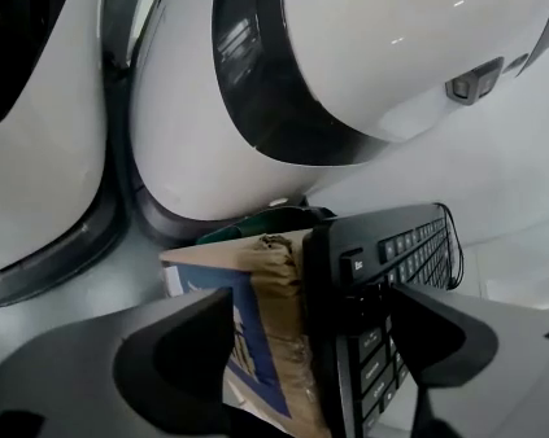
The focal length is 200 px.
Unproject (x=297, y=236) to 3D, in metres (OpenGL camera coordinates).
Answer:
(0.011, -0.008, -0.092)

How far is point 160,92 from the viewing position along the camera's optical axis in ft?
0.717

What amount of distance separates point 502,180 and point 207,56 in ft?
2.335

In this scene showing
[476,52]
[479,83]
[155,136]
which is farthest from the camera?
[155,136]

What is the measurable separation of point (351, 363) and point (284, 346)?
0.038m

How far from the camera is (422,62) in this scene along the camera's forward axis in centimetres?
11.2

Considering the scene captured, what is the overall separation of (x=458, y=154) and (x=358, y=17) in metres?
0.567

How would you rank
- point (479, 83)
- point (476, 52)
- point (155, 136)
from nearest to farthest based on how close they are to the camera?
1. point (476, 52)
2. point (479, 83)
3. point (155, 136)

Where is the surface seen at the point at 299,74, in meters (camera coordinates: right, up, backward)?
(0.016, 0.123, -0.140)

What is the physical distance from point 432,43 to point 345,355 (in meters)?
0.243

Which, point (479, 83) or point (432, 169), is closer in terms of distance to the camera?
point (479, 83)

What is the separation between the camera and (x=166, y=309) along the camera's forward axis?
0.291 ft

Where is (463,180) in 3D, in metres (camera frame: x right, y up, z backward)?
(0.547, 0.099, -0.399)

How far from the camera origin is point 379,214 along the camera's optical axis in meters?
0.113

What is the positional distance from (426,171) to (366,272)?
0.595m

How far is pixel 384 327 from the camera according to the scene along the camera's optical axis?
0.333 ft

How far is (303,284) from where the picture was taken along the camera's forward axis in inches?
3.36

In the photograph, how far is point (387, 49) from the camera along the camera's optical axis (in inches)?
4.23

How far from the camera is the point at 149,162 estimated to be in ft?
1.132

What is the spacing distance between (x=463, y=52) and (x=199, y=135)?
308mm

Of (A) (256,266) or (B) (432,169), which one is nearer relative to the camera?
(A) (256,266)

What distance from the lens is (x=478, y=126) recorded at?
1.075ft
